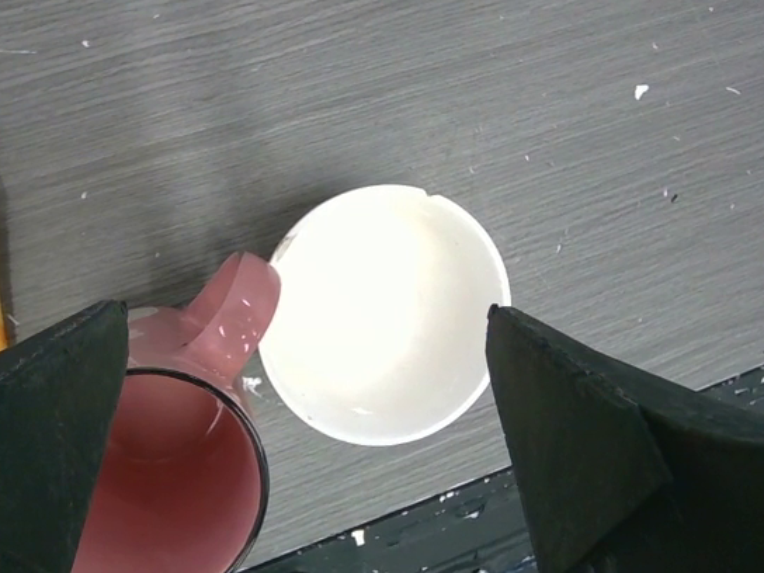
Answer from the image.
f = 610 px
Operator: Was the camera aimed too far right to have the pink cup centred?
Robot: Yes
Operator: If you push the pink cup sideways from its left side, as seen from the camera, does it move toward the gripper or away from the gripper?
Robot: Toward the gripper
